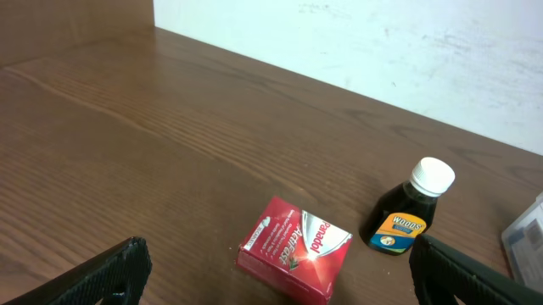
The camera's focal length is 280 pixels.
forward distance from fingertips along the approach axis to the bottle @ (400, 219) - 135mm.
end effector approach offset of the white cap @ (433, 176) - 128mm.
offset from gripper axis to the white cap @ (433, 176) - Right by 135mm, down by 47mm.
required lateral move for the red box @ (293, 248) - Right.
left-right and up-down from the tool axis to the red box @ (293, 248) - Right by 18mm, down by 109mm.
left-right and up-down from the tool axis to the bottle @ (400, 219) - Right by 121mm, down by 98mm.
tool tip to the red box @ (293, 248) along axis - 109mm.
